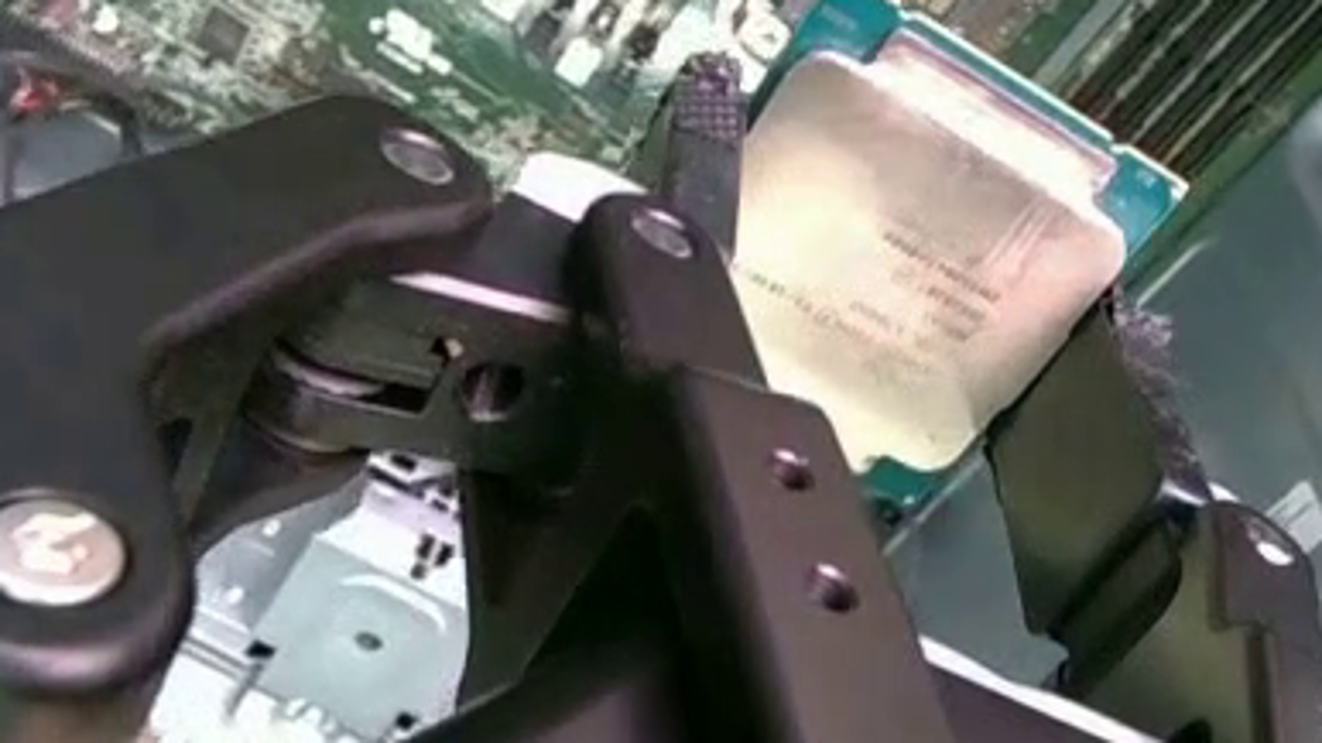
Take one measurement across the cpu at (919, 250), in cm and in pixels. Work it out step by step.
Actual span ≈ 4.3 cm
Endpoints: (750, 114), (1049, 355)
Apparent span = √((1049 − 750)² + (355 − 114)²) = 384 px
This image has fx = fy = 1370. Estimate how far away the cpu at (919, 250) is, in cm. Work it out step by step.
Distance = focal length × actual span ÷ apparent span = 1370 × 4.3 ÷ 384 = 15.3 cm
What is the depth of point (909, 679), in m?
0.07
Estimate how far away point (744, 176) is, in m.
0.14
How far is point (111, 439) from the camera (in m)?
0.07
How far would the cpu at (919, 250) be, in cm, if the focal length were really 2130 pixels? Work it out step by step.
Distance = focal length × actual span ÷ apparent span = 2130 × 4.3 ÷ 384 = 23.9 cm
